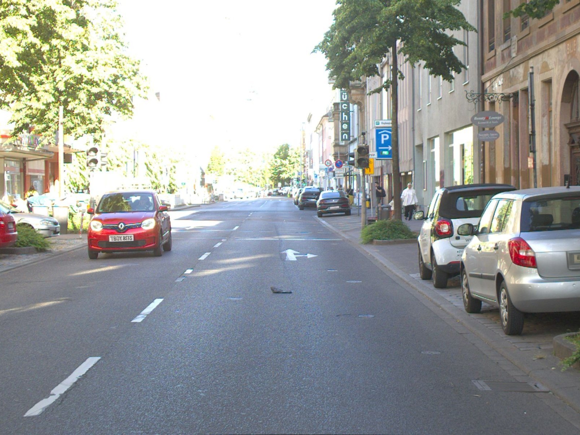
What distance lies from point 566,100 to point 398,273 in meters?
8.35

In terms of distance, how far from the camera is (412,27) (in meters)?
33.3

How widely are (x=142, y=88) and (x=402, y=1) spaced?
2611 centimetres

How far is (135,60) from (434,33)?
26.1 metres

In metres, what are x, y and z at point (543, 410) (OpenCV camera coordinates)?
(1.82, 1.37, 8.90)

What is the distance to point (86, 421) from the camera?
8.20 m

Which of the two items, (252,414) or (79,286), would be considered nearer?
(252,414)

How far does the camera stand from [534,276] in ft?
40.5

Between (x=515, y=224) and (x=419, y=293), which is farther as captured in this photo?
(x=419, y=293)

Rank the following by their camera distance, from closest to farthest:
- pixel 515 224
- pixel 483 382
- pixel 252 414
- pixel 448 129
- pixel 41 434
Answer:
pixel 41 434
pixel 252 414
pixel 483 382
pixel 515 224
pixel 448 129

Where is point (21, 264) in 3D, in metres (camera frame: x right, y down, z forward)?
(-5.45, 0.94, 25.20)

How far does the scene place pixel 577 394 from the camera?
9324 mm

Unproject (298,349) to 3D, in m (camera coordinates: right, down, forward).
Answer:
(0.09, 1.26, 11.88)

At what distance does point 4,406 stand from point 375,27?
83.6 feet

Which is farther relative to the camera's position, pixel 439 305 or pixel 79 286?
pixel 79 286

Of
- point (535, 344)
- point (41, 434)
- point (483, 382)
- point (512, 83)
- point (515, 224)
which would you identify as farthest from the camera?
point (512, 83)

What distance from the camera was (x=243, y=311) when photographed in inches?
603

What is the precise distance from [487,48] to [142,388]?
30.5 metres

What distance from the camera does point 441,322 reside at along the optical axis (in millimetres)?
14548

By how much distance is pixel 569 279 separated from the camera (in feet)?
40.6

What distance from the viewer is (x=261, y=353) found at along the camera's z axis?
1162 centimetres

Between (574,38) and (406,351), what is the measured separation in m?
16.9

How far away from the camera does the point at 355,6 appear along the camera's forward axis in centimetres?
3235
